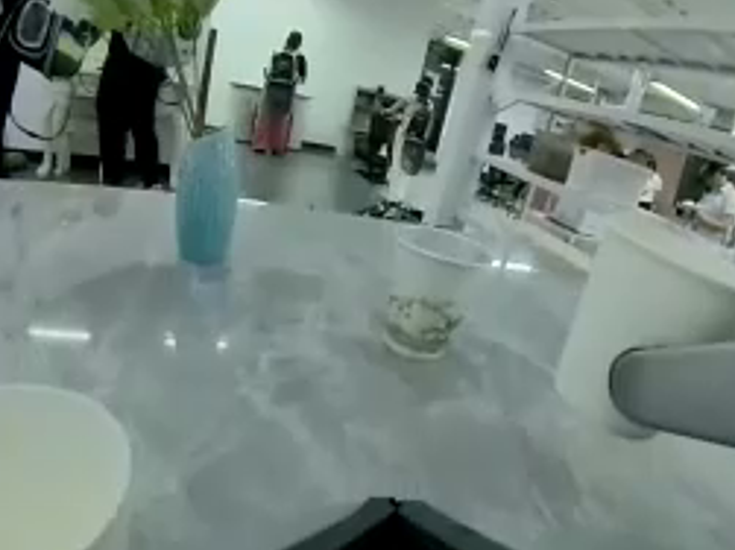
the cup at column 434, row 261 measured length = 4 inches
breadth of the cup at column 434, row 261 = 2 inches
